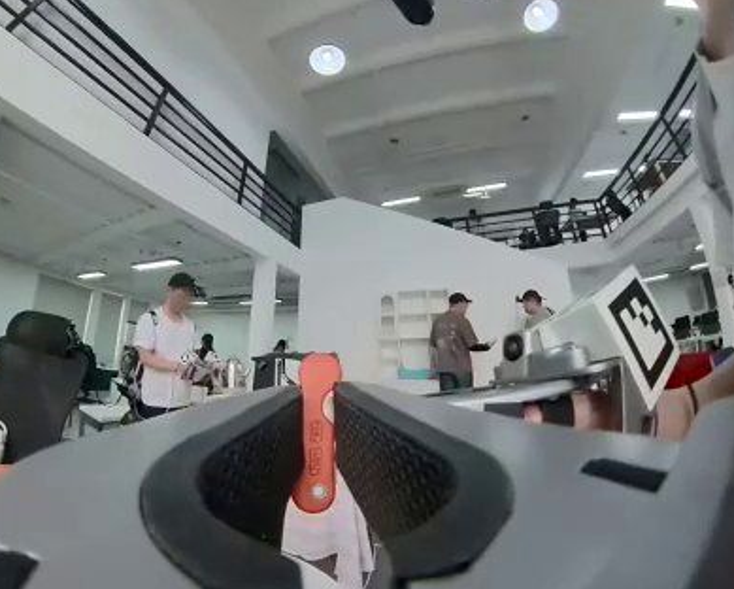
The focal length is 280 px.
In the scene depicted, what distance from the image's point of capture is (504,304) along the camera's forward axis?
11.857ft

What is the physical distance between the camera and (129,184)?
5.752 feet

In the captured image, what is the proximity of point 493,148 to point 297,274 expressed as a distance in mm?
5537

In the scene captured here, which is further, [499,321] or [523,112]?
[523,112]

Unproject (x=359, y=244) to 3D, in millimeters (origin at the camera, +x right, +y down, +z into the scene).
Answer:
(-103, -735, 4163)

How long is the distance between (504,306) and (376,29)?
15.140ft

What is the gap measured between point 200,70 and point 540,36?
5.616 m

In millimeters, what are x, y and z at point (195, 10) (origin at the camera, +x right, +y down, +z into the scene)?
(-2018, -3538, 2087)

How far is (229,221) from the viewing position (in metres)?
2.854

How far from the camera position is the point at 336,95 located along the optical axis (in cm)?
462.9

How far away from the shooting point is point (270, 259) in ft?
12.010

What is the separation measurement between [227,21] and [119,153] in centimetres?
296.7

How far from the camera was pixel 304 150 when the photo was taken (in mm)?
4873

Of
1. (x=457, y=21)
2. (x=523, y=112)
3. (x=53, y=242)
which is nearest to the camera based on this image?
(x=53, y=242)

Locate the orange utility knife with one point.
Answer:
[317,433]

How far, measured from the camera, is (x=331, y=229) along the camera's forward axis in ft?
14.250

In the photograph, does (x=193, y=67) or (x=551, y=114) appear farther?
(x=551, y=114)

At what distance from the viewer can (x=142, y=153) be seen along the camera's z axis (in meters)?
1.739
